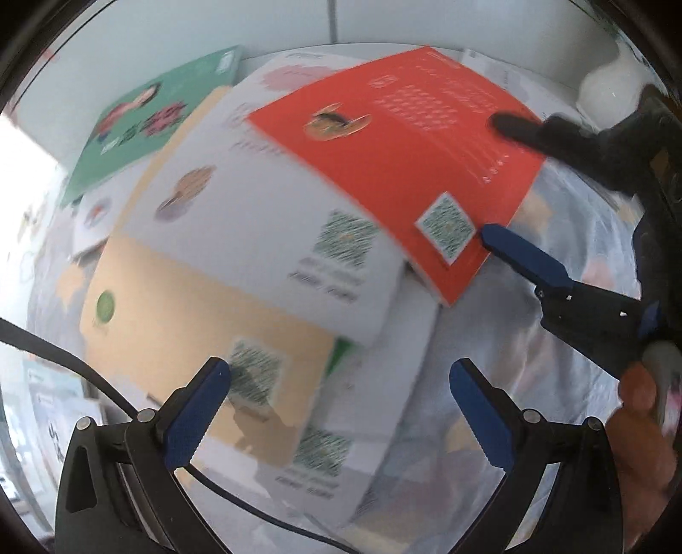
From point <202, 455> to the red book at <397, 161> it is 23.1 cm.
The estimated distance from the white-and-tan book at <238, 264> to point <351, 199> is 7.4 cm.
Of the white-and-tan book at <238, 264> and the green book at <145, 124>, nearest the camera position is the white-and-tan book.
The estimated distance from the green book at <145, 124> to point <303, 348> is 29.6 cm.
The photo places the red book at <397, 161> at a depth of 15.2 cm.
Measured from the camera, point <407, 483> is 12.2 cm away.
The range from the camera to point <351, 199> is 14.5 cm.
